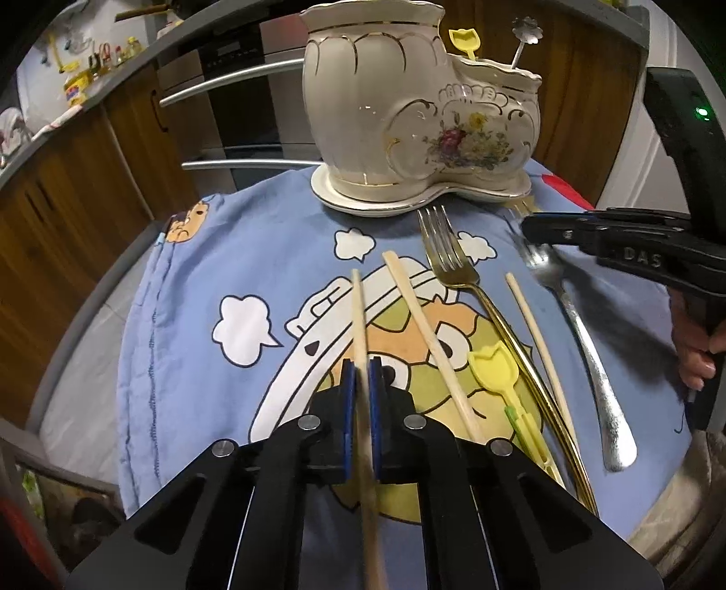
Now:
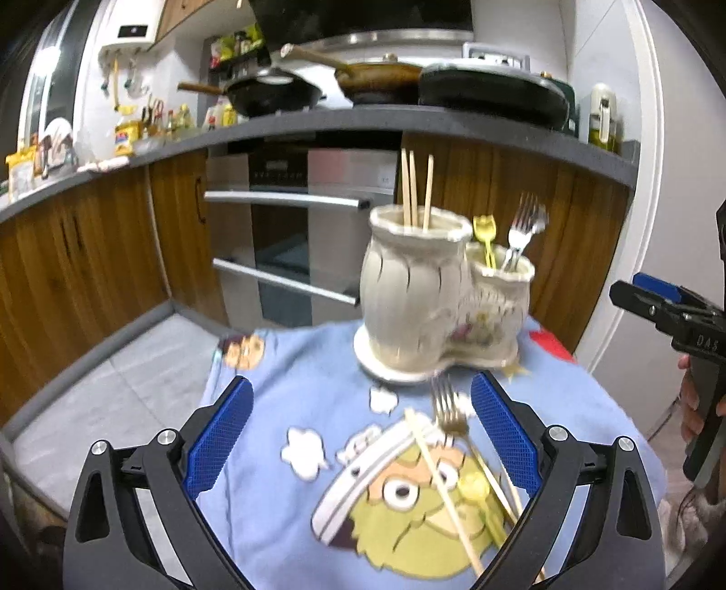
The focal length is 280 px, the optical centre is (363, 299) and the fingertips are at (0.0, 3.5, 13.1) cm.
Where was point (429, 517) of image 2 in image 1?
[429, 414]
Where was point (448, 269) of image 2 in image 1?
[413, 44]
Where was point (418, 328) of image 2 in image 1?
[382, 129]
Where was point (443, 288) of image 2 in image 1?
[409, 69]
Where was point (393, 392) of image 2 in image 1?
[367, 235]
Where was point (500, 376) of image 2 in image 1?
[513, 213]
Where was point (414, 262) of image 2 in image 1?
[361, 39]
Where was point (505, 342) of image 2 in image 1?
[515, 166]
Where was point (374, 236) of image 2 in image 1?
[311, 33]
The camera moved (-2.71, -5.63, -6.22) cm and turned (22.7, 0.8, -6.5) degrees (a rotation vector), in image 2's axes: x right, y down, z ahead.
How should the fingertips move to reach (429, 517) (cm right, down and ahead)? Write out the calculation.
In image 1: (429, 414)
Lens distortion: too large to triangulate
Estimated depth ≈ 14.8 cm
Right of the camera ≈ 4.6 cm
Down from the camera ≈ 15.2 cm
Offset = (right, down, depth) − fingertips = (4.6, 15.2, 14.8) − (0.0, 3.5, 13.1) = (4.6, 11.7, 1.7) cm
Between the fingers? no
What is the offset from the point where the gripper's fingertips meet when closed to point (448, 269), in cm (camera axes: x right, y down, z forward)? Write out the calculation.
In image 1: (413, 44)
Lens distortion: too large to triangulate
Estimated depth ≈ 19.9 cm
Right of the camera ≈ 6.2 cm
Down from the camera ≈ -2.2 cm
Offset = (right, down, depth) − fingertips = (6.2, -2.2, 19.9) − (0.0, 3.5, 13.1) = (6.2, -5.7, 6.8) cm
Between the fingers? no
